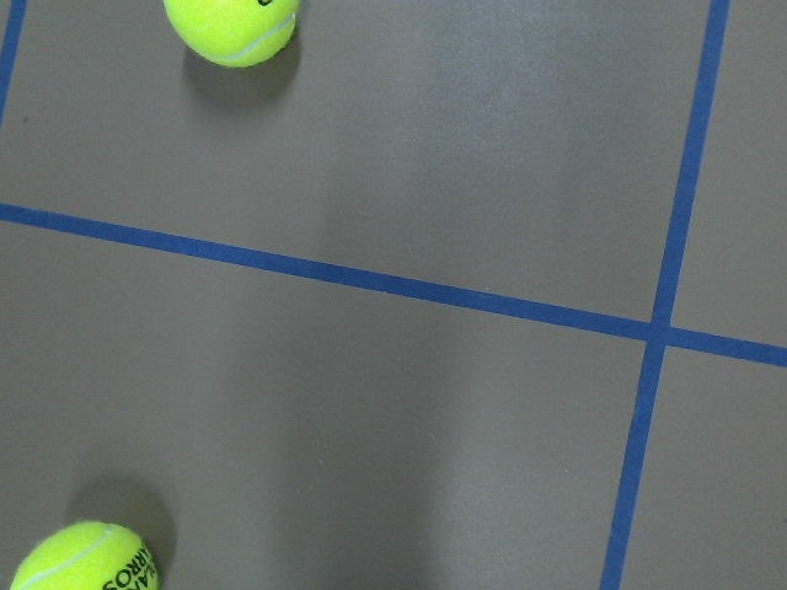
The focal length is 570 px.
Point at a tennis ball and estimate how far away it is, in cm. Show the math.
Location: (236, 33)
Endpoints: (178, 33), (292, 33)
Size in the image = 292 - 178 = 114 px
Actual size: about 5.7 cm
Depth = focal length * actual size / size in the image = 570 * 5.7 / 114 = 28.5 cm
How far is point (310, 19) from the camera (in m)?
0.330
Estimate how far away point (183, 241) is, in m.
0.333
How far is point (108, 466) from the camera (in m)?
0.334
